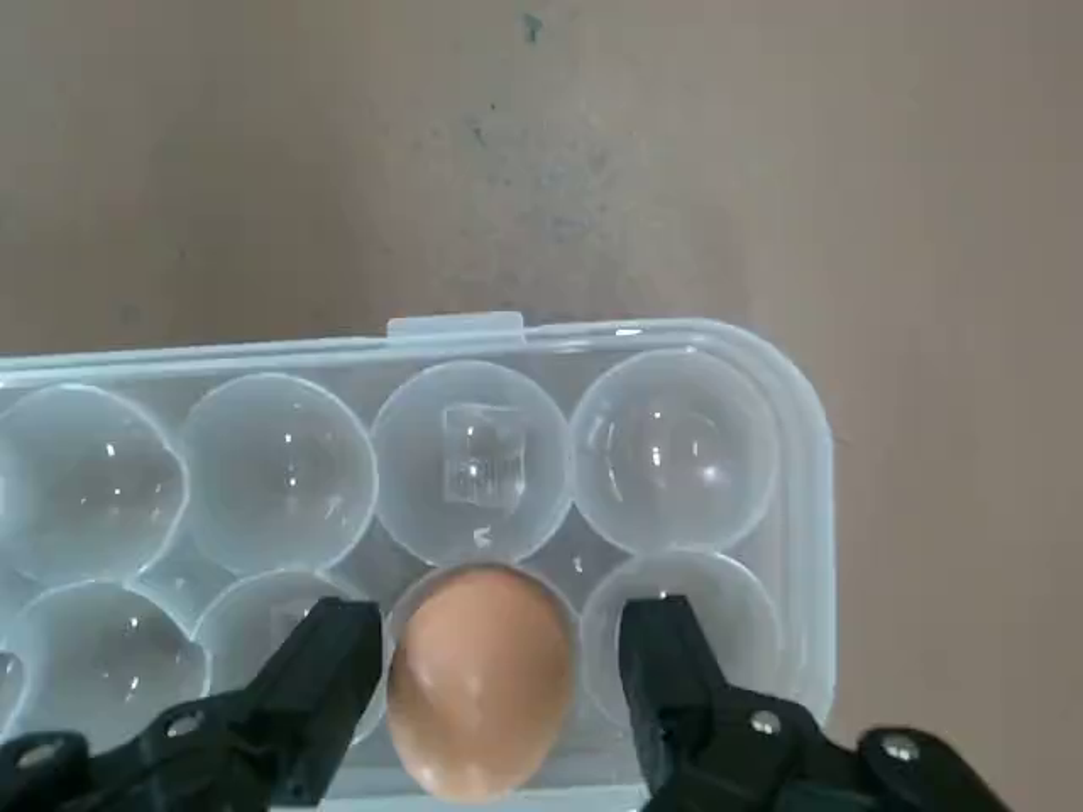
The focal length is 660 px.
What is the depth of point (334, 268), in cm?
18.0
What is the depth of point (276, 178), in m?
0.179
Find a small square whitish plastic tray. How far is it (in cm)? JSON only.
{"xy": [193, 491], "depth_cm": 16.1}
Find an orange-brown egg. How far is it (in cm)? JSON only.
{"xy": [483, 669], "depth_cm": 14.3}
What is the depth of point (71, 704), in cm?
17.0
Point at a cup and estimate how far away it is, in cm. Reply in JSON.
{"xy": [280, 455], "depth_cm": 16.9}
